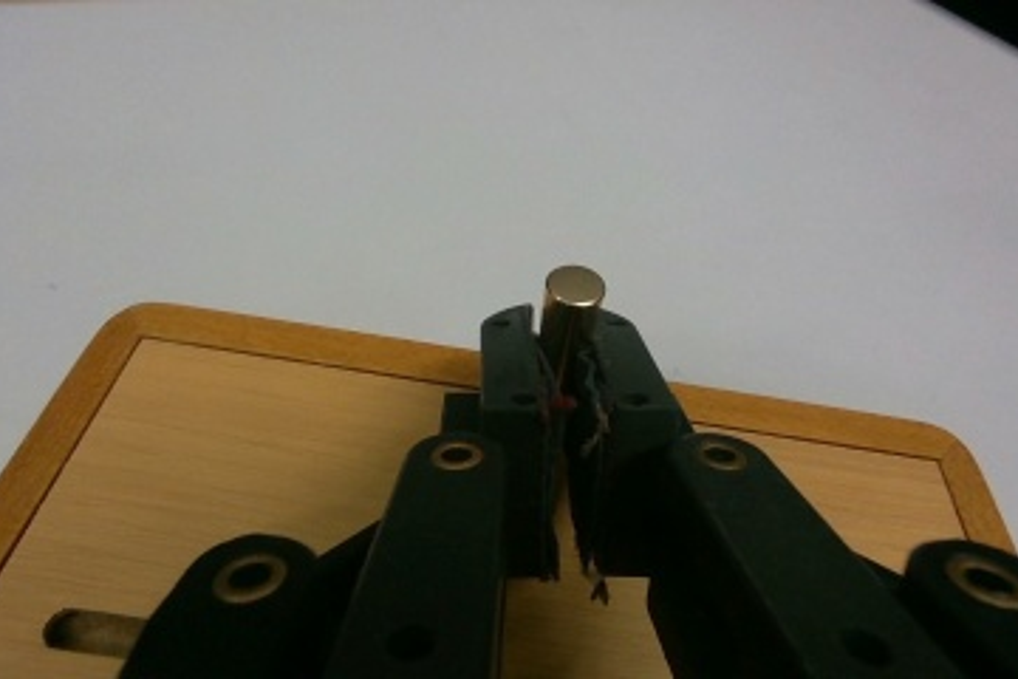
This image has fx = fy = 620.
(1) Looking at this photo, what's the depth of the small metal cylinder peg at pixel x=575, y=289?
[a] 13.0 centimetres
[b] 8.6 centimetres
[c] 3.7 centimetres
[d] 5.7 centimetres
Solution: b
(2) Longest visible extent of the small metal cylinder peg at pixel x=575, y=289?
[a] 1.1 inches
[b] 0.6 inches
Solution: b
